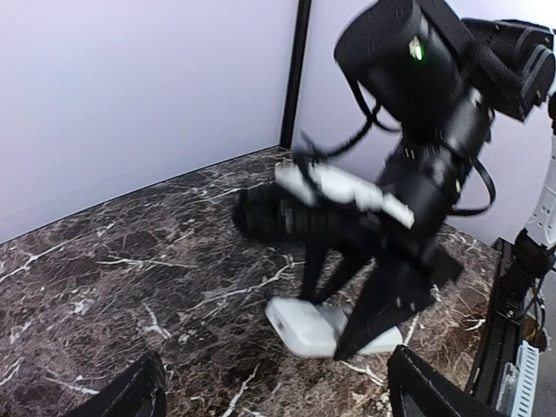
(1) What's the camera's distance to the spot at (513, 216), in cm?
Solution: Somewhere near 58.0 cm.
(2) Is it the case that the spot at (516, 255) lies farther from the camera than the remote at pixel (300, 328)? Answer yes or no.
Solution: Yes
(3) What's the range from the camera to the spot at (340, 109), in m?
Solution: The spot at (340, 109) sits about 0.845 m away.
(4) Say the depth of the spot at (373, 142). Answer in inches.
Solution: Estimated at 31.1 in.
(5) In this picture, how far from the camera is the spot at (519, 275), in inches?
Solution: Roughly 16.1 in from the viewpoint.
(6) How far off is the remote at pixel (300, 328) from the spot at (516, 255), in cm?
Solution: About 48.5 cm, straight-line.
